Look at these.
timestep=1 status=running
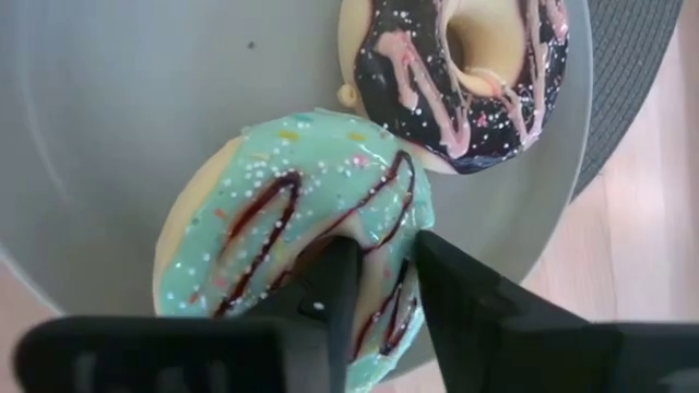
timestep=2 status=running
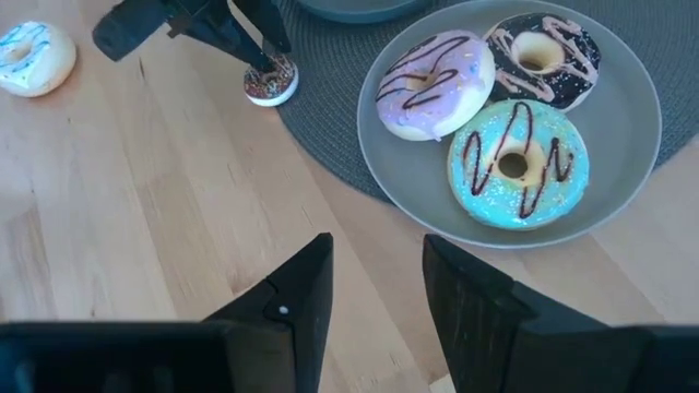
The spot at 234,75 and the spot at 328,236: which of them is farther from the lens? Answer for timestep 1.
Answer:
the spot at 234,75
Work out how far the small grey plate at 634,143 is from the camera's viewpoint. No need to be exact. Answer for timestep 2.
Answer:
9 inches
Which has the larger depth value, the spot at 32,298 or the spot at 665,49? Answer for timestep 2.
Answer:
the spot at 32,298
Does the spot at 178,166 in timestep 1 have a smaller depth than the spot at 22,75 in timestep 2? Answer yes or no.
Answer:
yes
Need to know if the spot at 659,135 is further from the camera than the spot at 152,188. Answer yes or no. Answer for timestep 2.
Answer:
no
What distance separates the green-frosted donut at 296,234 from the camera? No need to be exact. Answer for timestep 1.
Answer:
3 inches
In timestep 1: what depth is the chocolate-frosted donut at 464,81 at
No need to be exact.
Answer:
4 inches
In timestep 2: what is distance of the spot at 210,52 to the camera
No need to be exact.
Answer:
14 inches
